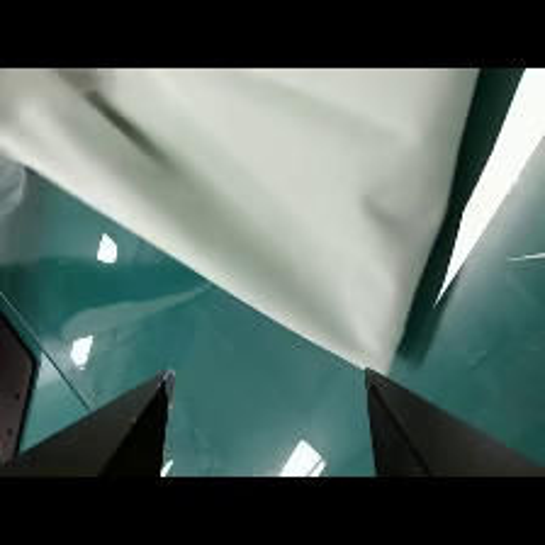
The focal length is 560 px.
point column 88, row 273 distance from lens:
45.2 cm
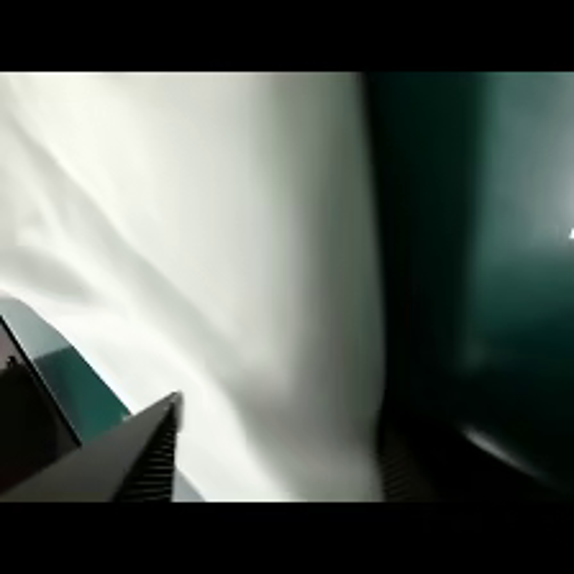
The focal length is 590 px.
point column 462, row 385 distance from lens:
13.7 cm
